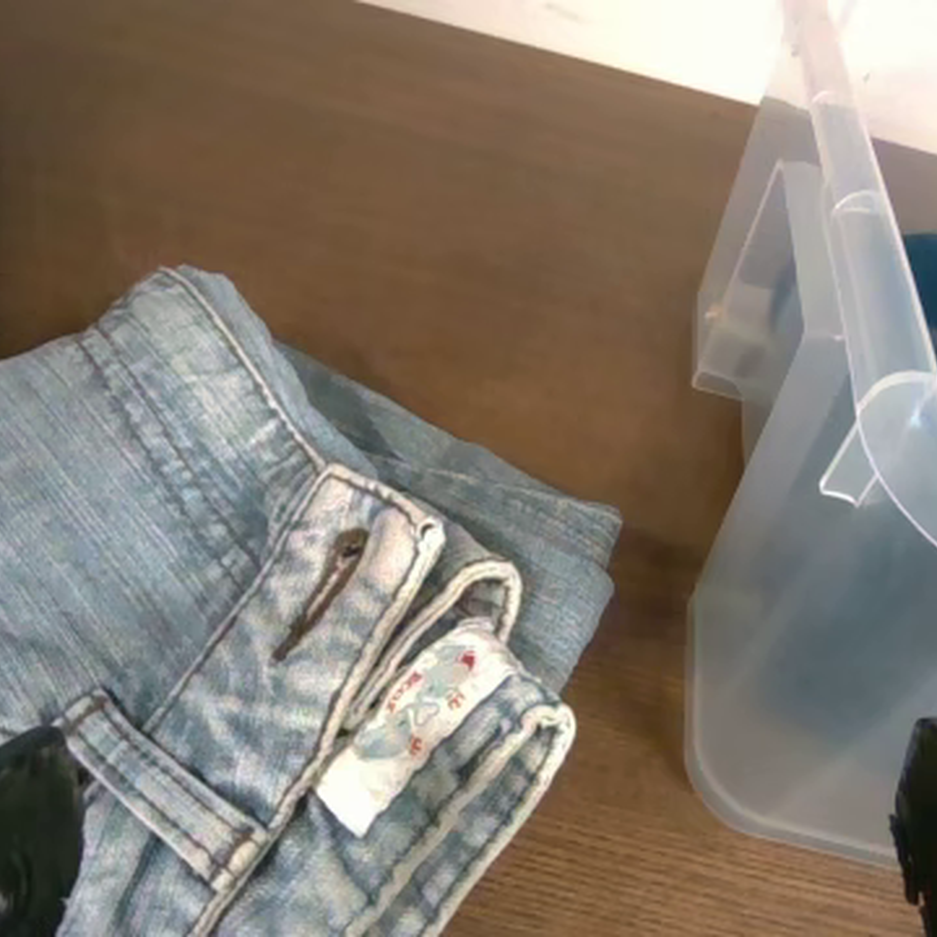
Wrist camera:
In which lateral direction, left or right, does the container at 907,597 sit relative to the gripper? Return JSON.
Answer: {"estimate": "right"}
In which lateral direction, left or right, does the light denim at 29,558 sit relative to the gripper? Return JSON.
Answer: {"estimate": "left"}
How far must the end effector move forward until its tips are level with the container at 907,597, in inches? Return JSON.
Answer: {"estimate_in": 2.1}
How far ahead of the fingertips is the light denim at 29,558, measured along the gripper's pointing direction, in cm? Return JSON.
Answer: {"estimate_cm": 9.1}
